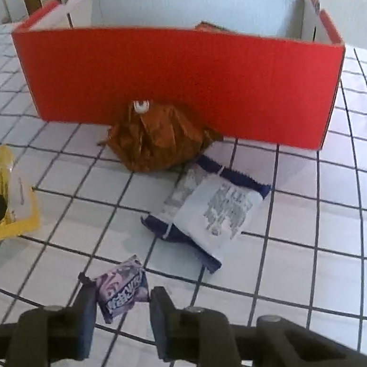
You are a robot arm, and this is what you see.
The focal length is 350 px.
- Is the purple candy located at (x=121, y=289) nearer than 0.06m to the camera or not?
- no
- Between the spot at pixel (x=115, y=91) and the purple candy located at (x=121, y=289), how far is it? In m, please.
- 0.212m
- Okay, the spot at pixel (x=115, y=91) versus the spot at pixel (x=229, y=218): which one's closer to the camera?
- the spot at pixel (x=229, y=218)
